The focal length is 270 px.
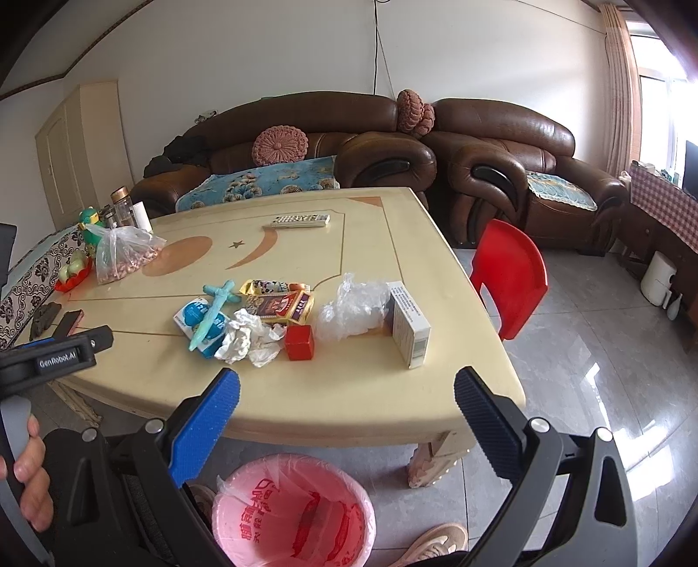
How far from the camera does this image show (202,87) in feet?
4.899

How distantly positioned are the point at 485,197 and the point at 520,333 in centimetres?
72.4

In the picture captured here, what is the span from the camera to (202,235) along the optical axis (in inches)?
25.73

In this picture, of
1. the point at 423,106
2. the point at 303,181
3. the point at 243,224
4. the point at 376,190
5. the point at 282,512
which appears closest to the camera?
the point at 282,512

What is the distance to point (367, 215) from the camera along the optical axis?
2.143 feet

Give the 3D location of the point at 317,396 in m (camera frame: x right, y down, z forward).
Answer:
(-0.030, 0.108, 0.271)

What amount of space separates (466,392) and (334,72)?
7.246 feet

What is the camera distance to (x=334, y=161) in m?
1.394

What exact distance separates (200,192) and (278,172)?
0.468 m

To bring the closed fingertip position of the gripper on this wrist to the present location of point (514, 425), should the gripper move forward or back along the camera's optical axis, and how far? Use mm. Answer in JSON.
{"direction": "back", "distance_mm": 62}

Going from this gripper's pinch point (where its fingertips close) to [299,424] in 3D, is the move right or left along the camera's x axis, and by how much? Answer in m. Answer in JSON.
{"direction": "left", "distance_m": 0.049}

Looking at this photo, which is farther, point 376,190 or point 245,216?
point 376,190

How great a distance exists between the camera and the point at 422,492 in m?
0.513

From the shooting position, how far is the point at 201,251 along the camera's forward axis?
573mm

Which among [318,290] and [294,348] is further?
[318,290]

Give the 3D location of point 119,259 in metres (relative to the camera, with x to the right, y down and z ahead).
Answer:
(-0.586, -0.091, 0.505)

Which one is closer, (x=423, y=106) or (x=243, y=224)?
(x=243, y=224)

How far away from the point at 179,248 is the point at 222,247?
15.4 cm

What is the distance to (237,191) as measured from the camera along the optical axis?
4.098 feet

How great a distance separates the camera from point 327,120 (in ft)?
4.997

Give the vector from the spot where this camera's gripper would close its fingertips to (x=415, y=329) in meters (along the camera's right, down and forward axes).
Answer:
(0.066, -0.003, 0.124)

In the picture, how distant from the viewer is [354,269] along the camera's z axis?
1.511 ft

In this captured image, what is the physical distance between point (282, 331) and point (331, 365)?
0.226 feet

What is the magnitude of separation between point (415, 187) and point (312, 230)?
80.9 cm

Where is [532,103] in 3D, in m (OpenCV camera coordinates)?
(1.565, -1.610, 1.398)

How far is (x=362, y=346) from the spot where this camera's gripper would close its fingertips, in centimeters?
19.6

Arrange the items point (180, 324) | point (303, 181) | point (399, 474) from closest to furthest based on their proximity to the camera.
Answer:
point (180, 324) → point (399, 474) → point (303, 181)
